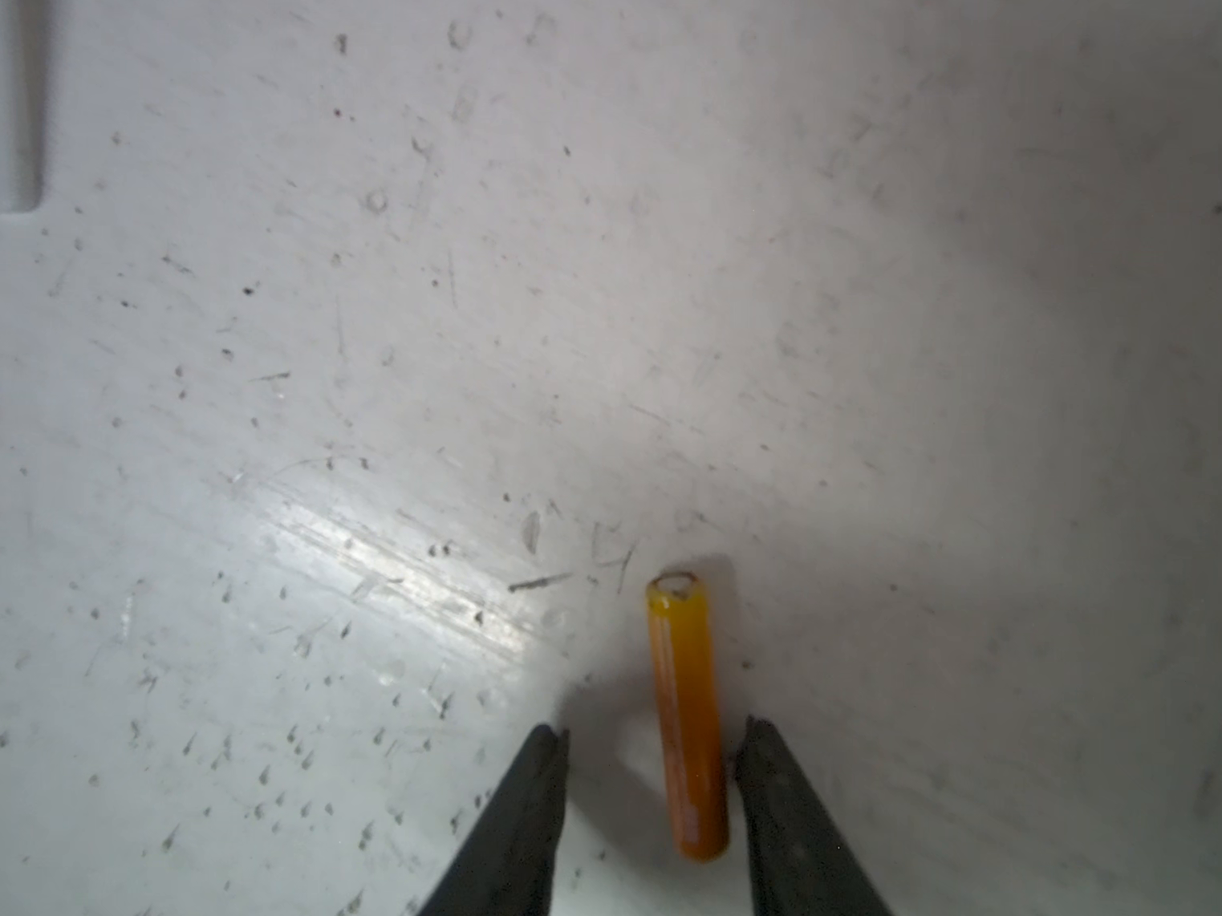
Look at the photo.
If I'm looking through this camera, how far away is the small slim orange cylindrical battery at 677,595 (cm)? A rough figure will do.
~9 cm

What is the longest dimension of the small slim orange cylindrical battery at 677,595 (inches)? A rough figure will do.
~2 in

